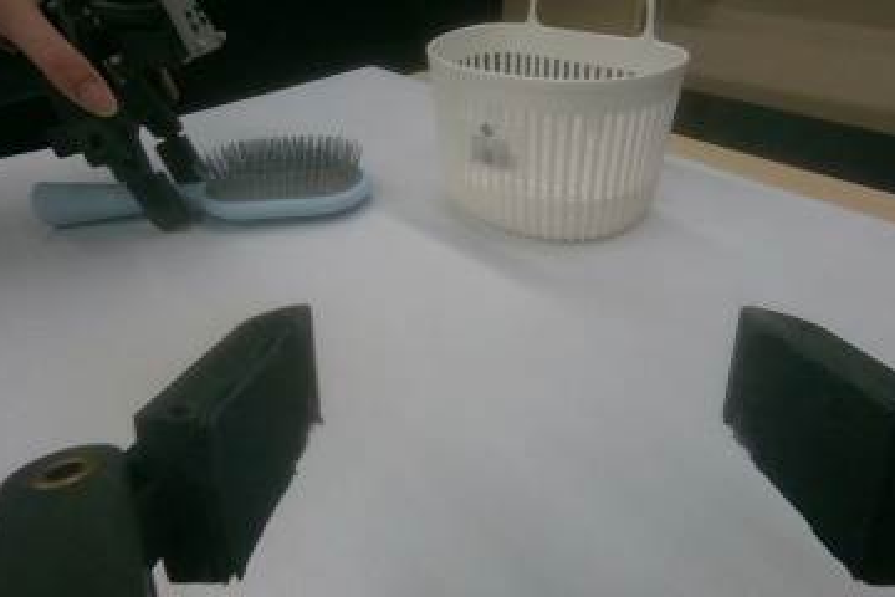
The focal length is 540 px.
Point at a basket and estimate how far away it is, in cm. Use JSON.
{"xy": [553, 95], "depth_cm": 29.9}
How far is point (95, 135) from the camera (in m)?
0.337
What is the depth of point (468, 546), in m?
0.201
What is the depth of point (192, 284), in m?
0.332
